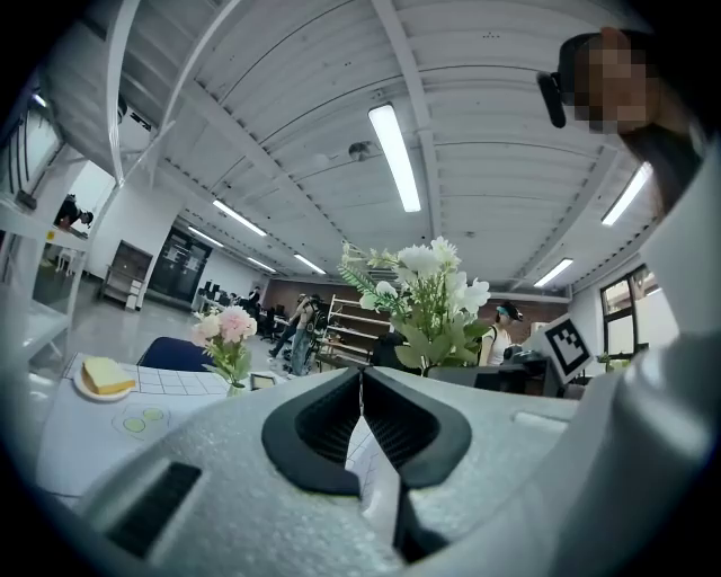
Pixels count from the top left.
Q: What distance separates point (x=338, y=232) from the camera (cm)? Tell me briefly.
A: Roughly 336 cm.
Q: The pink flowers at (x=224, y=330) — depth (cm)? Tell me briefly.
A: About 28 cm.
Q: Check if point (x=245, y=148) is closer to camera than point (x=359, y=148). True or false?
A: False
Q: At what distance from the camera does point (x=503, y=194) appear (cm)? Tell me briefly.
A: Its depth is about 155 cm.
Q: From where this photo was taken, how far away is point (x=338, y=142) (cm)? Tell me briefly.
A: Roughly 151 cm.
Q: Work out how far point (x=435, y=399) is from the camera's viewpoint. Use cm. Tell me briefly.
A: Roughly 7 cm from the viewpoint.
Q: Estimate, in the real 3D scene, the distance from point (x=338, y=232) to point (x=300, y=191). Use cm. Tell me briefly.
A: It's about 119 cm.
